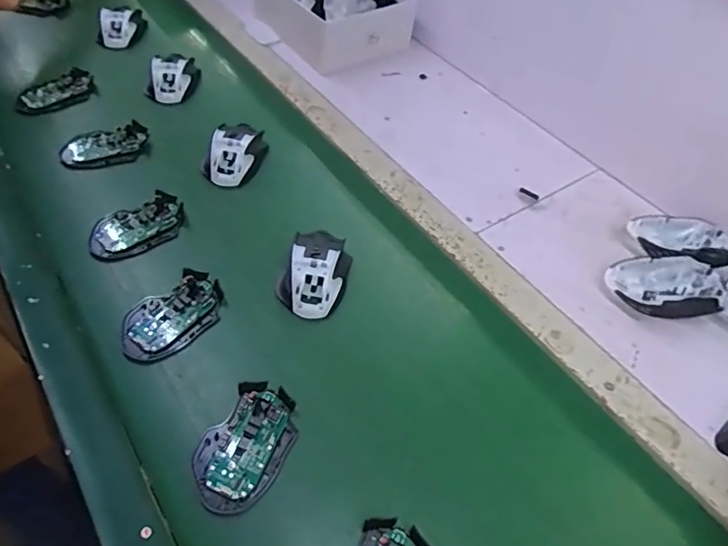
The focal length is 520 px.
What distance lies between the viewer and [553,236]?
2.260 feet

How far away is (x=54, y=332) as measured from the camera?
513 millimetres

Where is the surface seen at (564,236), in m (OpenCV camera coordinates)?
(0.252, -0.046, 0.692)

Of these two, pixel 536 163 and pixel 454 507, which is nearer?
pixel 454 507

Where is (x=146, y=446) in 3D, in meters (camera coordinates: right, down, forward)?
(-0.196, 0.157, 0.457)

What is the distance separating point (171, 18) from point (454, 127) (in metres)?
0.622

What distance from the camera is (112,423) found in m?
0.469

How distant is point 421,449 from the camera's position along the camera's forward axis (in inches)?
20.89

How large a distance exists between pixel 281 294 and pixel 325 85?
41.1 centimetres

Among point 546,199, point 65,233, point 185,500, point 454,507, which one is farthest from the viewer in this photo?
point 546,199

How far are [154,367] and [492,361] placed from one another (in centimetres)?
34.6

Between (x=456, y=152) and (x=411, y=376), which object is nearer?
(x=411, y=376)

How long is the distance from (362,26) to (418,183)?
1.032 ft

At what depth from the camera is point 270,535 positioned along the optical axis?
0.474m

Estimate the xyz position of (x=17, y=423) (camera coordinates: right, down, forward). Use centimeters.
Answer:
(-45.1, 19.6, 64.4)

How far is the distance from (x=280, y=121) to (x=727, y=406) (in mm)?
646

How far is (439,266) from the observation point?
62.7cm

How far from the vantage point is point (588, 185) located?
756 mm

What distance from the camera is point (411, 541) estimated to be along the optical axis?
0.432 m

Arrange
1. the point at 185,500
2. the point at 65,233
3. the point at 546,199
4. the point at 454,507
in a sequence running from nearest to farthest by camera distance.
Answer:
the point at 185,500, the point at 454,507, the point at 65,233, the point at 546,199

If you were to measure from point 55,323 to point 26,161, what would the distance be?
11.61 inches

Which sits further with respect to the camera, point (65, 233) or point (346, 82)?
point (346, 82)

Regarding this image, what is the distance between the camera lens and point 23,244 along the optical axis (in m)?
0.579
